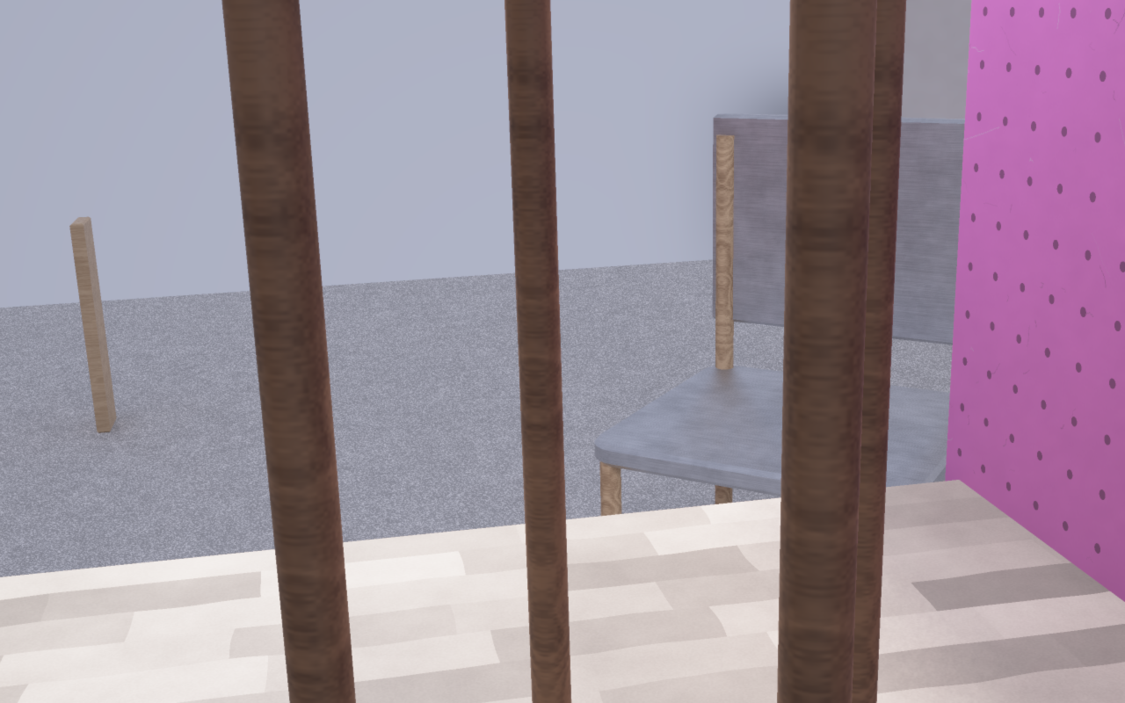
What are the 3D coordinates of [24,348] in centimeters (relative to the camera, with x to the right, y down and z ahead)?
(-169.6, -1.0, 404.4)

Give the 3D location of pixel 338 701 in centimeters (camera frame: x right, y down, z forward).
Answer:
(-3.1, 4.9, 18.0)

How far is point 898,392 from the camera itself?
1.859 m

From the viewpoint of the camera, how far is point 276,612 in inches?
17.30

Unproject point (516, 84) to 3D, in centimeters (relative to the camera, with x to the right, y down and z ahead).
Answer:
(-0.9, -5.4, 25.9)

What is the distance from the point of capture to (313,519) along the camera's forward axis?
6.76 inches

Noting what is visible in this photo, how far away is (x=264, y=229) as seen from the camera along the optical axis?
161 millimetres

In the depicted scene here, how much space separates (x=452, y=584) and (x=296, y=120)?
0.317 meters

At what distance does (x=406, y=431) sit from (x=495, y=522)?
63.5 cm

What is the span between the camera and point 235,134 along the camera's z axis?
0.525ft

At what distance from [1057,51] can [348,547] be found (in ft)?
1.025

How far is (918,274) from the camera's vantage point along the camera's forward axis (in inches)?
71.51

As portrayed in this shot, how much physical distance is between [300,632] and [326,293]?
4588 mm

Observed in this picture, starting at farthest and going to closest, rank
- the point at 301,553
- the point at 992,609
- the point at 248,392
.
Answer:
the point at 248,392
the point at 992,609
the point at 301,553

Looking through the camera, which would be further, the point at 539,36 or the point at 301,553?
the point at 539,36

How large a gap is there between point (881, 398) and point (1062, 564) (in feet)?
0.790

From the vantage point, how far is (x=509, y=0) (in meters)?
0.255

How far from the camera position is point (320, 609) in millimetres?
175

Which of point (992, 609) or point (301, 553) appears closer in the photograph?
point (301, 553)

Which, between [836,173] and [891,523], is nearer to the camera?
[836,173]

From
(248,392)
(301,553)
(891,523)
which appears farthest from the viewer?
(248,392)

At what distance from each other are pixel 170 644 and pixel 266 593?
0.140 feet

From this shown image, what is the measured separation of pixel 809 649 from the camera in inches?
6.12
